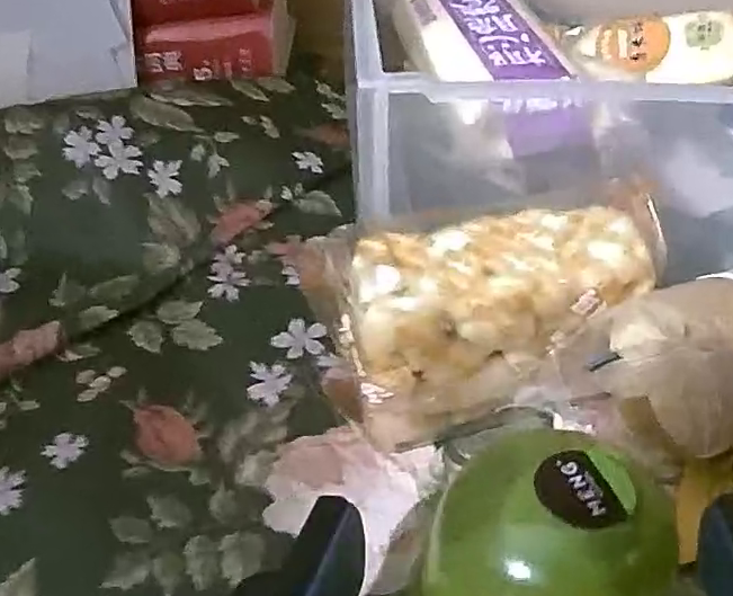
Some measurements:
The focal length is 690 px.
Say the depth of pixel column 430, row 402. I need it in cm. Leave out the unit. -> 14.5
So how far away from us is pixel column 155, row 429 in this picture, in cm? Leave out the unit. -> 16.2
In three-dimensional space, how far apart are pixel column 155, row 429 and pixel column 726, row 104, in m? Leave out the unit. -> 0.158
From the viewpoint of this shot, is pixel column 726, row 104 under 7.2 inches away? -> yes
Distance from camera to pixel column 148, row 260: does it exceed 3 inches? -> yes
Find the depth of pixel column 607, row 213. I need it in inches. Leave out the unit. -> 6.0
